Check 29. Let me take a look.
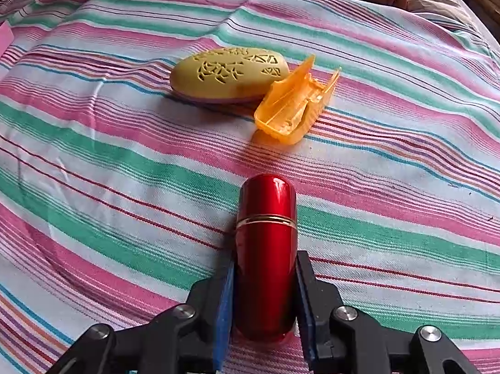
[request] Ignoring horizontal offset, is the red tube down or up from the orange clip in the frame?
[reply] down
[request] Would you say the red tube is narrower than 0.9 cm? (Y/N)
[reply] N
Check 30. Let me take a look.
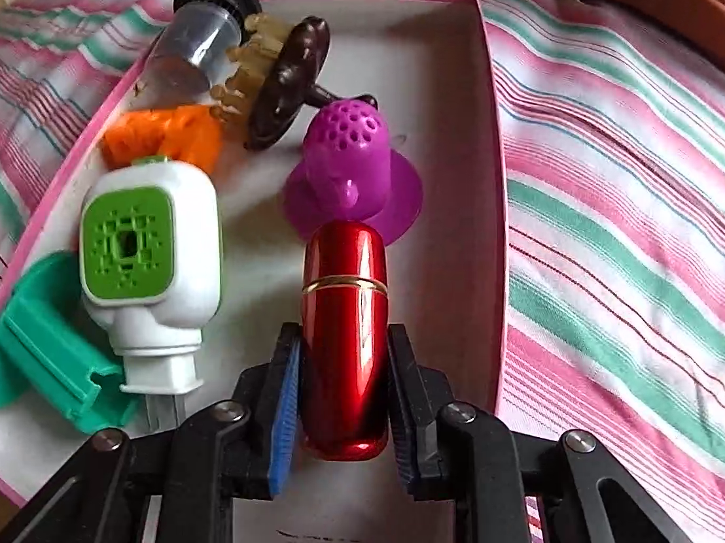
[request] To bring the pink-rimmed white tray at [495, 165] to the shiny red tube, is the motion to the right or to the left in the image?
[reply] left
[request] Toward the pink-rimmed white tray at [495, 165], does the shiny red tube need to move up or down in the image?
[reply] up
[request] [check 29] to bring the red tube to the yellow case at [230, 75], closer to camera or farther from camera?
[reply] farther
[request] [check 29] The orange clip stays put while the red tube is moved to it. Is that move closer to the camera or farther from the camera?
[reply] farther
